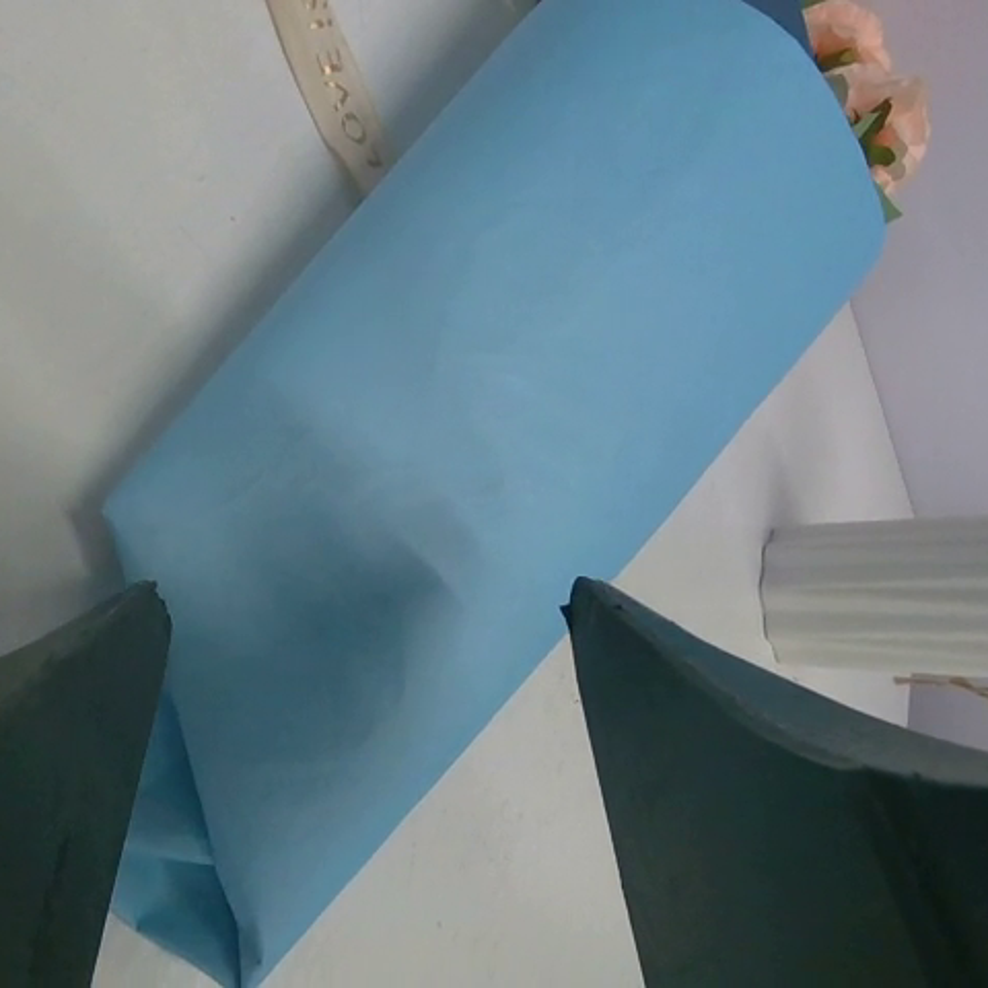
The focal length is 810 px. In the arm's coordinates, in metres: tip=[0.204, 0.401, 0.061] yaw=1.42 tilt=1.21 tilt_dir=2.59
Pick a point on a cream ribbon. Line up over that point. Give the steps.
Cream ribbon: at (315, 46)
Where the gripper would land: (306, 590)
Error right in the picture ≈ 0.026 m
Error up in the picture ≈ 0.150 m
Picture right, in the arm's axes = (cos(yaw), sin(yaw)) = (cos(1.42), sin(1.42)) = (0.150, 0.989)
Picture up, in the arm's axes = (-sin(yaw), cos(yaw)) = (-0.989, 0.150)
Move = error right × picture right + error up × picture up = 0.026 × (0.150, 0.989) + 0.150 × (-0.989, 0.150) = (-0.144, 0.048) m
Target = tip + move = (0.204, 0.401) + (-0.144, 0.048) = (0.060, 0.449) m
Distance to move = √((-0.144)² + 0.048²) = 0.152 m
Already lined up (within 0.02 m)? 0.152 ≥ 0.02, so no
